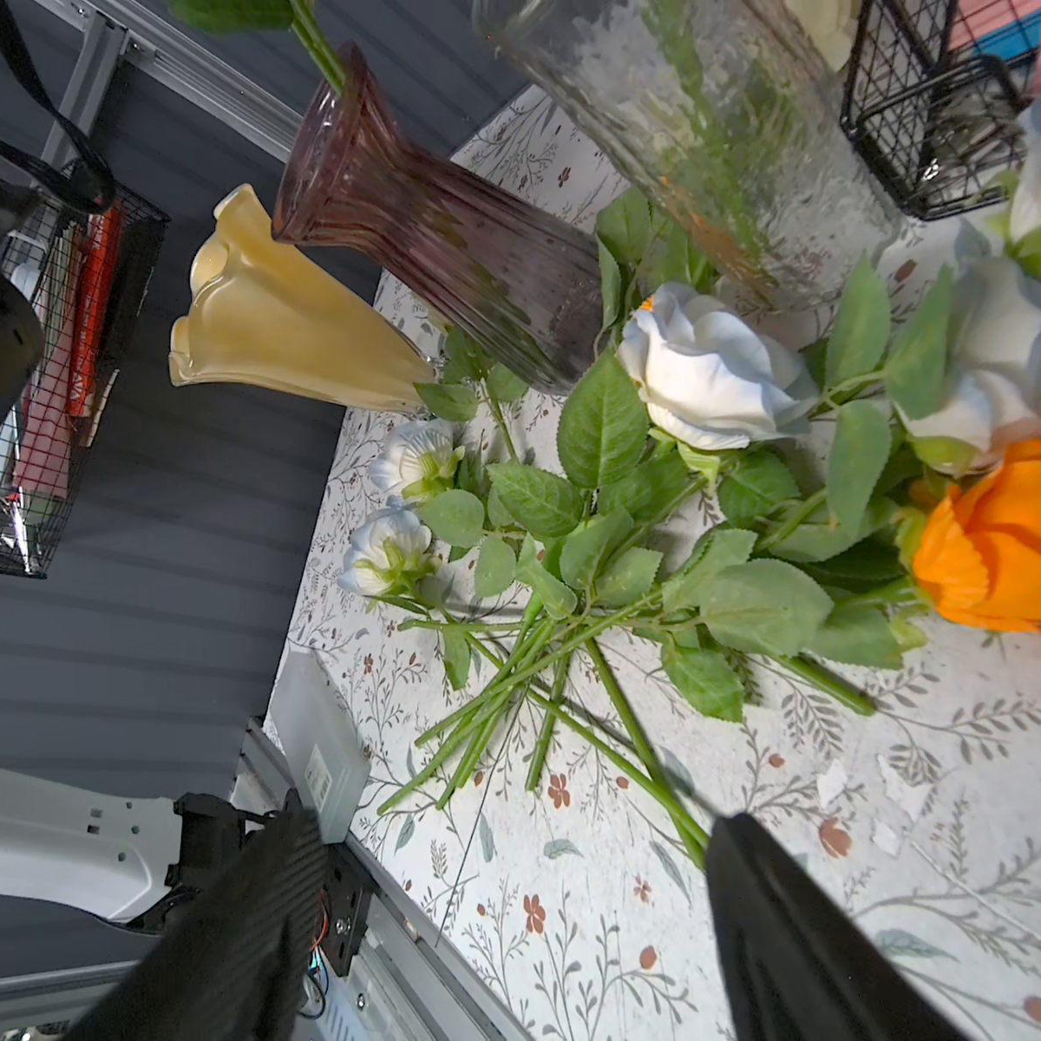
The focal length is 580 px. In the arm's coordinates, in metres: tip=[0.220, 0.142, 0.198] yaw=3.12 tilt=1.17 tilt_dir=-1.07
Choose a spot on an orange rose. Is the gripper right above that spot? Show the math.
Orange rose: at (1037, 559)
Where the gripper would land: (932, 833)
Error right in the image: about 0.060 m
Error up in the image: about 0.065 m
Image right, in the arm's axes = (cos(yaw), sin(yaw)) = (cos(3.12), sin(3.12)) = (-1.000, 0.022)
Image up, in the arm's axes = (-sin(yaw), cos(yaw)) = (-0.022, -1.000)
Move = error right * image right + error up * image up = 0.060 * (-1.000, 0.022) + 0.065 * (-0.022, -1.000) = (-0.061, -0.064) m
Goal = tip + move = (0.220, 0.142) + (-0.061, -0.064) = (0.159, 0.078) m
Length of the move = sqrt((-0.061)^2 + (-0.064)^2) = 0.088 m
Lined up (within 0.02 m)? 0.088 >= 0.02, so no
